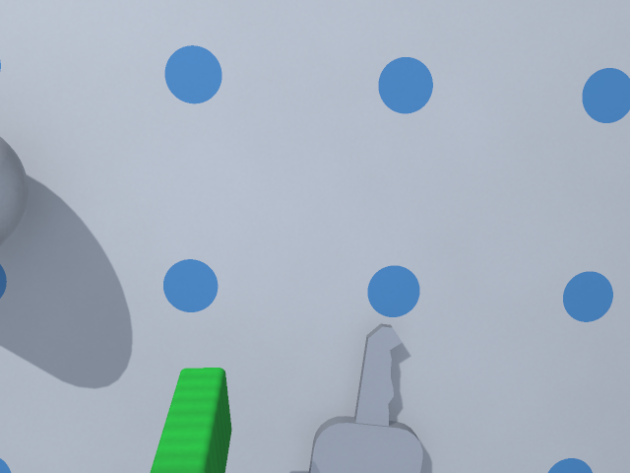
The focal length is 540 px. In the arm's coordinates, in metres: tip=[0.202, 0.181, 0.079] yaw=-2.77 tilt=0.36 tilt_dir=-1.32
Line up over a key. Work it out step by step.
Key: at (369, 423)
Spot straight below the gripper: (453, 356)
Gap right in the image ≈ -0.020 m
Gap up in the image ≈ -0.014 m
Image right, in the arm's axes = (cos(yaw), sin(yaw)) = (cos(-2.77), sin(-2.77)) = (-0.932, -0.363)
Image up, in the arm's axes = (-sin(yaw), cos(yaw)) = (0.363, -0.932)
Move = gap right · image right + gap up · image up = -0.020 · (-0.932, -0.363) + (-0.014) · (0.363, -0.932) = (0.014, 0.020) m
Goal = tip + move = (0.202, 0.181) + (0.014, 0.020) = (0.216, 0.201) m
Length of the move = √(0.014² + 0.020²) = 0.024 m
Already lined up (within 0.02 m)? 0.024 ≥ 0.02, so no
